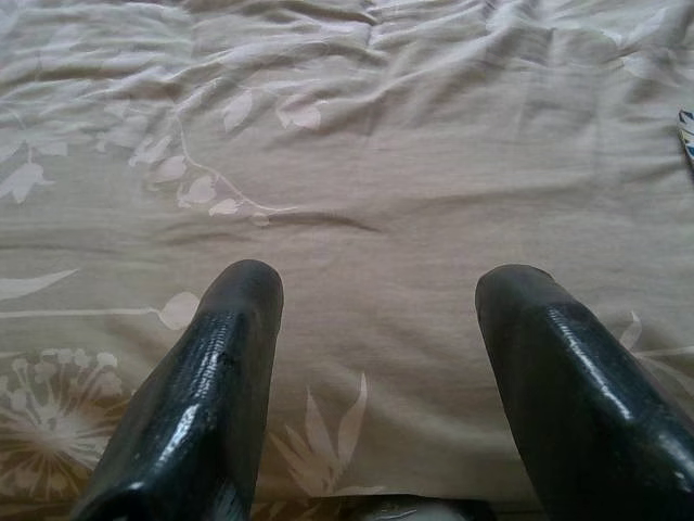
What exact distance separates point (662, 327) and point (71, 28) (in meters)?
0.446

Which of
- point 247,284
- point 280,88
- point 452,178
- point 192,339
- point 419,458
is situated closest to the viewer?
point 192,339

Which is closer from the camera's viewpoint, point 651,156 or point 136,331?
point 136,331

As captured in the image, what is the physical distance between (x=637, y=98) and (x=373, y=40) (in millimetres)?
190

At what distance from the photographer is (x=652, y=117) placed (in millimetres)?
288

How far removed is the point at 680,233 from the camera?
242 millimetres

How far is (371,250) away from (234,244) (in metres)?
0.075

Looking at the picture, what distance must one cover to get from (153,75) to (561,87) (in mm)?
289

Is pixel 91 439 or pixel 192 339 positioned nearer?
pixel 192 339

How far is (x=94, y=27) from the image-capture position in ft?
1.113

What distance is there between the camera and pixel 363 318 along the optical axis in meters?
0.219

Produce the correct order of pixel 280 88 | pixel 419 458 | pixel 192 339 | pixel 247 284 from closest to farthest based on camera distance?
pixel 192 339 < pixel 247 284 < pixel 419 458 < pixel 280 88

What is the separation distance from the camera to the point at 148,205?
0.254 m

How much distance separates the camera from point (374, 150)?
0.900ft

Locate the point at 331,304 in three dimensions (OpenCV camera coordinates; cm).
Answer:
(-0.9, 2.5, 22.3)

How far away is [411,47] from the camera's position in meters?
0.326

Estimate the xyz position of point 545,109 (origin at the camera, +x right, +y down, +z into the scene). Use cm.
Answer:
(13.3, -9.9, 29.2)

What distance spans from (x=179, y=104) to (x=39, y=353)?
17.6 cm

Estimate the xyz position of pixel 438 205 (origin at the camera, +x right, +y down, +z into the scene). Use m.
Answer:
(0.052, -0.029, 0.253)

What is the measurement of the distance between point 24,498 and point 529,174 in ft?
1.065

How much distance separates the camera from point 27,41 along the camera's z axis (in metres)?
0.329

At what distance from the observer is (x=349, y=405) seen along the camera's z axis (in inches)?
8.13

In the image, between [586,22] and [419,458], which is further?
[586,22]
